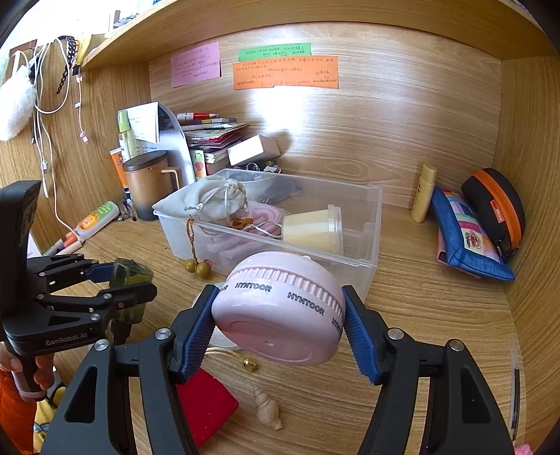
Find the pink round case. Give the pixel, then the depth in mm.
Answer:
(281,312), 76 mm

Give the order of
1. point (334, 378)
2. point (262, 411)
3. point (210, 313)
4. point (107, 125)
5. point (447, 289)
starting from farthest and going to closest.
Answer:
point (107, 125), point (447, 289), point (334, 378), point (262, 411), point (210, 313)

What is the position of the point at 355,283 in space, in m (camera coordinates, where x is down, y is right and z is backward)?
(0.046, 0.063, -0.176)

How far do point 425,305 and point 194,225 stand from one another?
0.27m

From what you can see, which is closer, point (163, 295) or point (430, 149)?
point (163, 295)

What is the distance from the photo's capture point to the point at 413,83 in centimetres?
27.0

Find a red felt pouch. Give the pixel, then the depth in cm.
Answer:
[205, 402], 11.4 cm

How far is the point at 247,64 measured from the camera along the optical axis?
352 millimetres

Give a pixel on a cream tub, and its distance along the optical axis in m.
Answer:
[313, 229], 0.236 m

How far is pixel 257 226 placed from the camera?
299mm

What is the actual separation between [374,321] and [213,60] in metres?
0.52

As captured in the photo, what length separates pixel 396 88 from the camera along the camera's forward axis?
288mm

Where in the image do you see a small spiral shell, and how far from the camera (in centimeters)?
[267,409], 12.1 centimeters

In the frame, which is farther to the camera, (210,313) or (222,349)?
(222,349)

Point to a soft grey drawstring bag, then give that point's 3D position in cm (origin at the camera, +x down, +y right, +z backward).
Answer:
(212, 203), at (-2.5, -7.2, -23.0)

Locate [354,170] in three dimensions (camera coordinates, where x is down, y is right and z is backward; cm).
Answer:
(-10.9, 14.0, -39.7)

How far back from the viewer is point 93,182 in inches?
14.42

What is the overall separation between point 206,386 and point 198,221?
15.8 centimetres

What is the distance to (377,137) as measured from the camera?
1.146 ft

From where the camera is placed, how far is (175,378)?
5.9 cm

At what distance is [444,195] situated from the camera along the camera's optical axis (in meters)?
0.29

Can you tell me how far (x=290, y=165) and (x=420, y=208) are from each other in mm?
261

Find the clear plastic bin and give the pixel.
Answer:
(368, 254)
